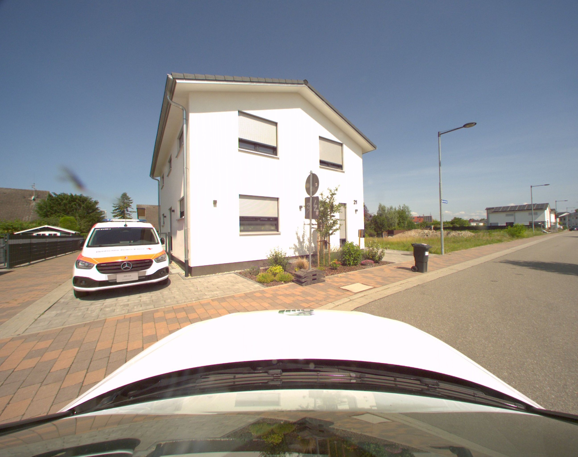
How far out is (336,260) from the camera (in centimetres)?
800

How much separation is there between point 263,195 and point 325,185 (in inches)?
133

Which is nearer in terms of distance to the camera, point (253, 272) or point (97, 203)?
point (253, 272)

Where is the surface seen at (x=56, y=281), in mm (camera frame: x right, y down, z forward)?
(-7534, 1696, 6882)

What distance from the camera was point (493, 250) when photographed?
1312 cm

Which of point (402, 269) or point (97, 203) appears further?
point (97, 203)

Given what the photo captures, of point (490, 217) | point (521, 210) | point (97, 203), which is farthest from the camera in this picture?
point (490, 217)

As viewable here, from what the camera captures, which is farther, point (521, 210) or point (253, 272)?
point (521, 210)

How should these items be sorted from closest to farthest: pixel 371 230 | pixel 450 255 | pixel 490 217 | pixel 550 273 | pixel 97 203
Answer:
pixel 550 273
pixel 450 255
pixel 97 203
pixel 371 230
pixel 490 217

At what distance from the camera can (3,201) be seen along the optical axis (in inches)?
1380

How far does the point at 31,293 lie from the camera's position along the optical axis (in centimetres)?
551

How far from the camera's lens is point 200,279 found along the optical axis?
646cm

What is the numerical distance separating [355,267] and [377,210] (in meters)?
71.1

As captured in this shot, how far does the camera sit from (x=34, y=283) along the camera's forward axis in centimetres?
668

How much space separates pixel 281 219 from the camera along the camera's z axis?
881 cm

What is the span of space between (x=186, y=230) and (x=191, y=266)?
4.53 ft

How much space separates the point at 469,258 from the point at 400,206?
6591cm

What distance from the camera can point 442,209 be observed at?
37.4 ft

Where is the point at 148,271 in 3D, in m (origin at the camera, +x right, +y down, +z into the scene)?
(-3.33, 1.01, 4.98)

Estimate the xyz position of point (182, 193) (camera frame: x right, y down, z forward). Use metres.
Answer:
(-4.10, -1.22, 8.01)

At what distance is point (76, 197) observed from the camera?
31.2 meters

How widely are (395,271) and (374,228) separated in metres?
52.6

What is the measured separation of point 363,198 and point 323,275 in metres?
7.26
